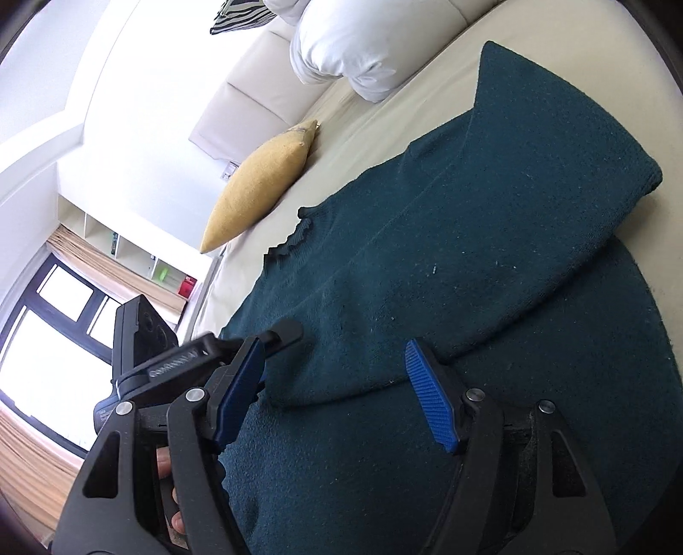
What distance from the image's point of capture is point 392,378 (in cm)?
12.5

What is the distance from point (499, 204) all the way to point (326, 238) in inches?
7.04

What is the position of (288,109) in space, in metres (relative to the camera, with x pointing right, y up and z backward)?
(-0.315, 1.106, -1.454)

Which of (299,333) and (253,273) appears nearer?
(299,333)

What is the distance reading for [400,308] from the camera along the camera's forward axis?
0.143 metres

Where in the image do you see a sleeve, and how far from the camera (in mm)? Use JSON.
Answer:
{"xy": [533, 213], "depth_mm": 98}

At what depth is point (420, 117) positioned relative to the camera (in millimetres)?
223

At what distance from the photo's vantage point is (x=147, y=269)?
2.328 meters

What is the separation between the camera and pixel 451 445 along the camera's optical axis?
59 millimetres

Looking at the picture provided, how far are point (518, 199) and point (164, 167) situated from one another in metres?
2.513

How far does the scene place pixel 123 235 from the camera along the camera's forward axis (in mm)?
1894

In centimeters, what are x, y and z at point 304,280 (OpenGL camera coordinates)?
(-3.2, -0.2, -26.3)

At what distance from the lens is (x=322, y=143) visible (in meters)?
0.551

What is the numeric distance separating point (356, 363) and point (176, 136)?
2.347m

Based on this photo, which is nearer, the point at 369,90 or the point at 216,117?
the point at 369,90

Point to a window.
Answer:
(56, 324)

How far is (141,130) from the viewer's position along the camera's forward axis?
1.528 meters

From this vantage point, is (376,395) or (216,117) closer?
(376,395)

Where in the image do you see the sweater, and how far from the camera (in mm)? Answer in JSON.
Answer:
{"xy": [448, 255], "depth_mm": 131}

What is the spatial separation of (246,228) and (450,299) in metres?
0.639
